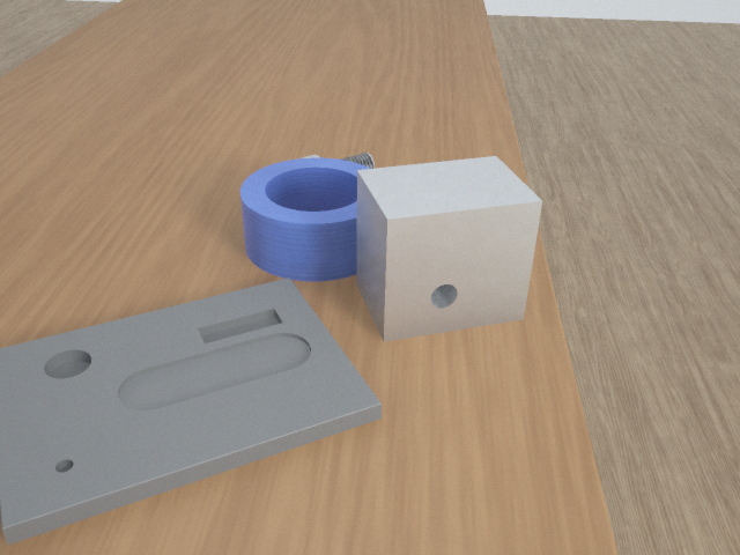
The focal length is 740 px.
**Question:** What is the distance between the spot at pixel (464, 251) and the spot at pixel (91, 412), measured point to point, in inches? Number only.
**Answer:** 9.3

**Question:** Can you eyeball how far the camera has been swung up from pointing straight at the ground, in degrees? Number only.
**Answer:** 57

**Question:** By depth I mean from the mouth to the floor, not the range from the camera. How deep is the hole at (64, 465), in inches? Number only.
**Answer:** 0.2

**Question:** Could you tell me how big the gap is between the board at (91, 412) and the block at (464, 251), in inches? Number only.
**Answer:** 1.3

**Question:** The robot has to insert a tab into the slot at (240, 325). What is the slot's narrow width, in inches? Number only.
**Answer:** 0.7

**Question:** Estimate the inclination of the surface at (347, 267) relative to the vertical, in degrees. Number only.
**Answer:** 0

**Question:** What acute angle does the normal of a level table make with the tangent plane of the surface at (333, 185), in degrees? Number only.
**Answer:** 0

